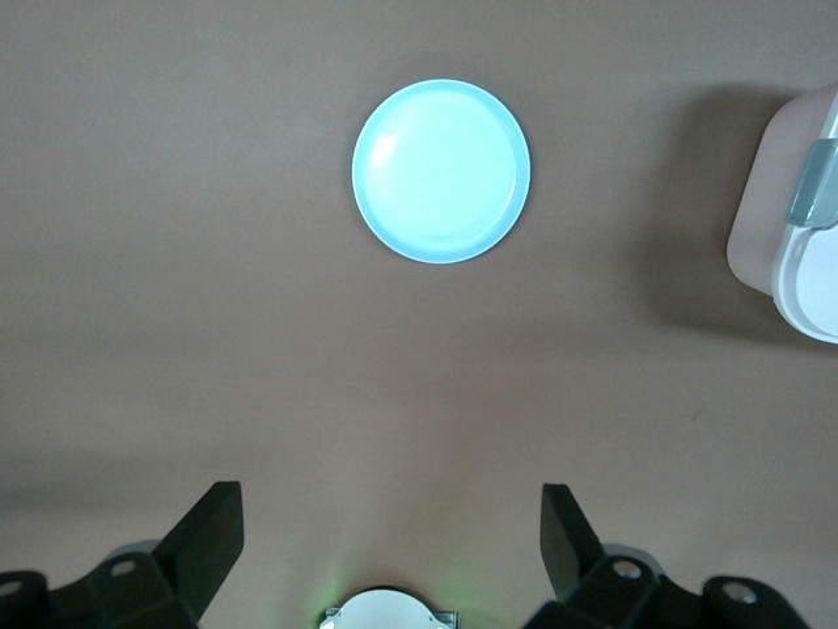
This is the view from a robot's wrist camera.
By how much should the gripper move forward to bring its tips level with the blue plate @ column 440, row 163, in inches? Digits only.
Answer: 15.5
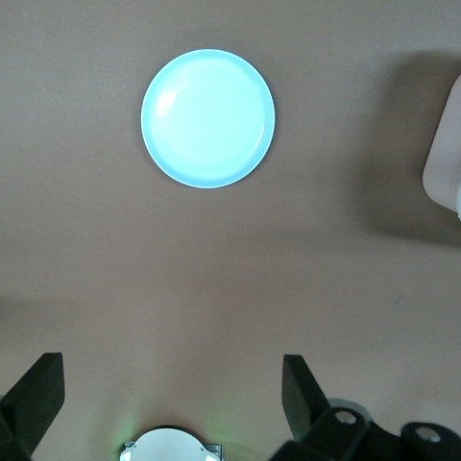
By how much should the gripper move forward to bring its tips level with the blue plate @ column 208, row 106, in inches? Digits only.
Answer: 14.9
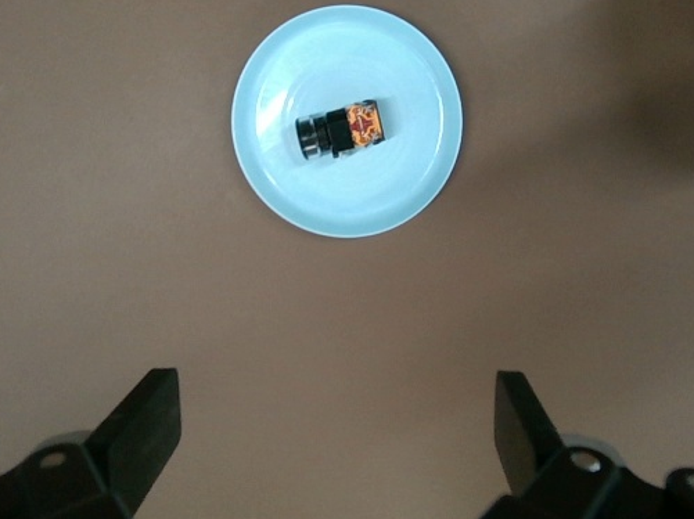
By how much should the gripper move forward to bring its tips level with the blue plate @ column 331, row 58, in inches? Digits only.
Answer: 11.2
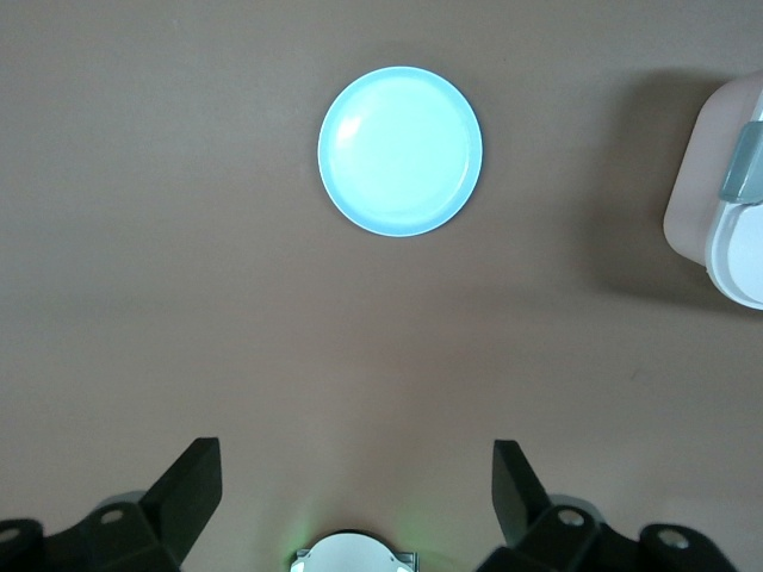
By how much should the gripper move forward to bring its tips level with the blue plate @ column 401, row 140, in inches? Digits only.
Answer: 15.2
